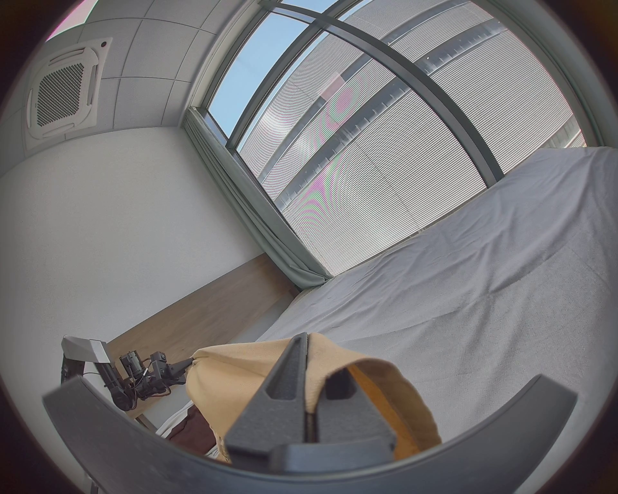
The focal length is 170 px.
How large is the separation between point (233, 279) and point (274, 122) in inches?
52.27

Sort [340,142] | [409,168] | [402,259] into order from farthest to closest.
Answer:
[340,142], [409,168], [402,259]

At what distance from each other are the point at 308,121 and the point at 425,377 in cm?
146.7

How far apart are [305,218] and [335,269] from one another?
1.583 feet

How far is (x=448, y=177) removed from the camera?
763 millimetres

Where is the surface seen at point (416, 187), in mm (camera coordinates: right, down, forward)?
(663, -368, 878)

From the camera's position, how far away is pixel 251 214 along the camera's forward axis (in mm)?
1338

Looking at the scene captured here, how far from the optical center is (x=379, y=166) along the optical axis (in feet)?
3.12

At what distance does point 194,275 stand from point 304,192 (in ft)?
3.32

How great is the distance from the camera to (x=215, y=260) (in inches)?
45.54

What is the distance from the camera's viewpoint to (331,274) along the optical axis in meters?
1.32

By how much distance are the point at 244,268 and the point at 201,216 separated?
57.5 cm

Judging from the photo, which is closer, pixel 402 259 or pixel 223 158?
pixel 402 259

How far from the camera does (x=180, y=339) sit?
72.9 centimetres

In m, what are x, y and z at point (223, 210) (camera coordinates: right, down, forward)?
(-0.778, -0.340, 1.413)

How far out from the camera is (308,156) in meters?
1.17

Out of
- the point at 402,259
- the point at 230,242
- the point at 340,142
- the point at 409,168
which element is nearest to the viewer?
the point at 402,259

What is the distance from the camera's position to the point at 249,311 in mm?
1098

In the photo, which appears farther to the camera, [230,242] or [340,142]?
[230,242]

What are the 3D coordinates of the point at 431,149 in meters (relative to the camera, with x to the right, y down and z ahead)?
(0.733, -0.582, 0.764)

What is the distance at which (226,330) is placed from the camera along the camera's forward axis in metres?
0.93

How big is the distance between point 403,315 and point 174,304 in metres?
1.15
